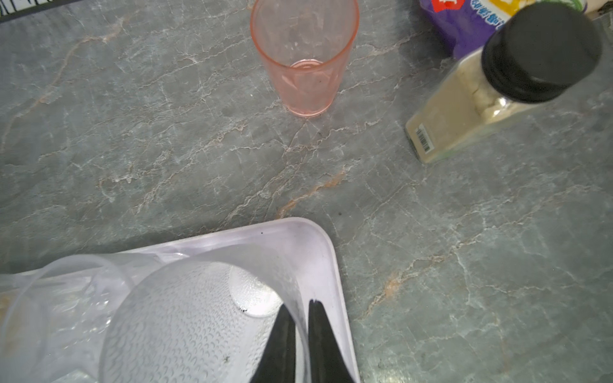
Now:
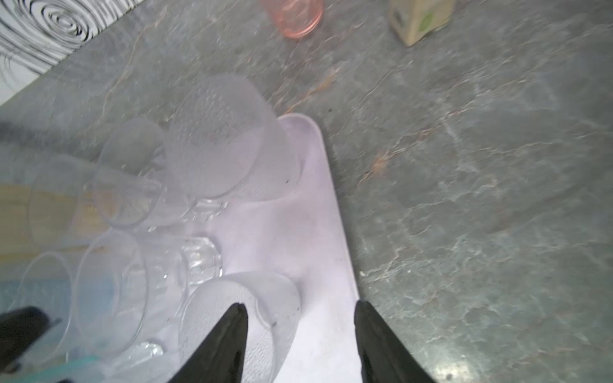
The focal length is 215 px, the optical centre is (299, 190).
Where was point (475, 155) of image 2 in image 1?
[482, 291]
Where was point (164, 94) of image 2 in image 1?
[114, 143]
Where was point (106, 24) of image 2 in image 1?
[16, 7]
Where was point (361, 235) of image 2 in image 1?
[372, 367]
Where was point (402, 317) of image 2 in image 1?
out of view
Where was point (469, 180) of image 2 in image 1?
[476, 316]
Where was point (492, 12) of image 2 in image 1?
[497, 148]
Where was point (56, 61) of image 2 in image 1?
out of view
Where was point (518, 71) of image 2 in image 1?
[518, 212]
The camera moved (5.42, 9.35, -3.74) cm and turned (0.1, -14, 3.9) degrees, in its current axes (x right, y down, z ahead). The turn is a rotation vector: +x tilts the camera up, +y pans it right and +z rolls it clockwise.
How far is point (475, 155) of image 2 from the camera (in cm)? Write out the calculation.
In image 1: (482, 291)
Lens distortion: small
Without the rotation = (482, 291) rotated by (-0.1, 14, -3.9) degrees = (609, 304)
Shift in y = 304 - 155 = 149 px
Pixels from centre = 304 - 190 = 114 px
Depth = (focal length * move down - pixels from centre * move ahead) / shift = (215 * 9.35 - 114 * (-3.74)) / 149 = (2010.25 - (-426.36)) / 149 = 2436.61 / 149 = 16.4 cm
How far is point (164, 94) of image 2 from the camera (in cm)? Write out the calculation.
In image 1: (114, 143)
Lens distortion: small, but non-square pixels can throw off triangulation
Depth by eye ≈ 30.9 cm
